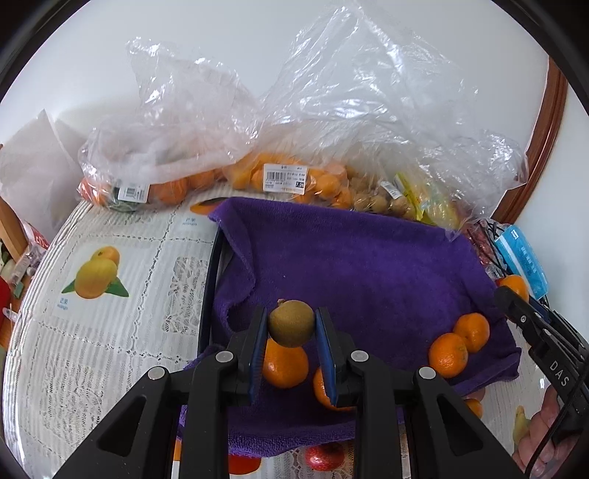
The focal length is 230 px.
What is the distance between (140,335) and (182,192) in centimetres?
17.5

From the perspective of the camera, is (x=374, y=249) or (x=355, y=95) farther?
(x=374, y=249)

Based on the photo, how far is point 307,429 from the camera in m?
0.097

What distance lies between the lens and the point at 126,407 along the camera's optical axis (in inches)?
1.78

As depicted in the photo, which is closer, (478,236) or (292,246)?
(292,246)

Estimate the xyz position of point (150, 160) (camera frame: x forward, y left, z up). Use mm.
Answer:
(174, 135, 91)

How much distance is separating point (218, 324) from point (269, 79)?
1.078 ft

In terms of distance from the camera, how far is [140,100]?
13.4cm

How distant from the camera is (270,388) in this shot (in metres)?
0.135

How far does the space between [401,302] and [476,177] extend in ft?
0.498

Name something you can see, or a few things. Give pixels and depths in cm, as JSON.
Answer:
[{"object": "purple towel", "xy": [368, 258], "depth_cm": 24.2}, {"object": "tangerine", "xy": [285, 365], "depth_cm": 12.7}, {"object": "small brown-green round fruit", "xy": [291, 322], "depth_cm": 10.6}]

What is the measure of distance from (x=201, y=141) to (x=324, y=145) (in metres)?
0.138

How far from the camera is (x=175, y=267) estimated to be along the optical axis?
189 millimetres

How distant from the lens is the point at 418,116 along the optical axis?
0.104 m

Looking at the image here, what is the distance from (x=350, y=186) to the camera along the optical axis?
0.295 m

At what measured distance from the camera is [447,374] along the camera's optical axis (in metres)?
0.140

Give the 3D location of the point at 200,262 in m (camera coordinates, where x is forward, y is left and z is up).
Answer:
(0.200, 0.084, -0.007)

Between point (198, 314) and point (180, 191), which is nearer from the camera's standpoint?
point (198, 314)
